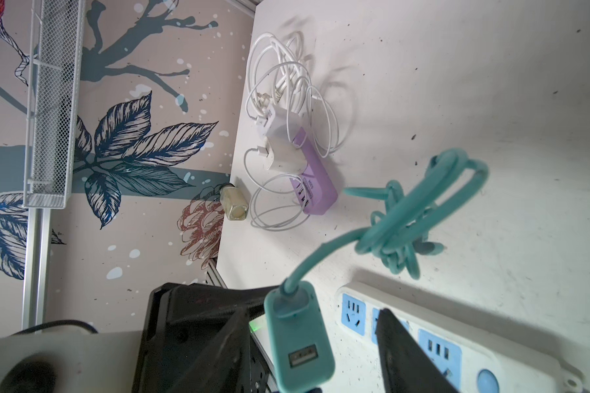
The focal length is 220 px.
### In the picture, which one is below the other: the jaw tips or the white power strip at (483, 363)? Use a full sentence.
The white power strip at (483, 363) appears below the jaw tips in the picture.

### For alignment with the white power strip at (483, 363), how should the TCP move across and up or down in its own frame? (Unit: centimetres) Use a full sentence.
To line the gripper up with the white power strip at (483, 363) in its own frame, it should move 12.7 cm right and 9.2 cm down.

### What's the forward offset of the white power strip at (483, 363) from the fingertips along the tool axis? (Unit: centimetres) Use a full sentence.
Measured along the approach axis, the fingertips are short of the white power strip at (483, 363) by 3.3 cm.

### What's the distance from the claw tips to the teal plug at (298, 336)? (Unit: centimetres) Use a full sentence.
The distance from the fingertips to the teal plug at (298, 336) is 1.1 cm.

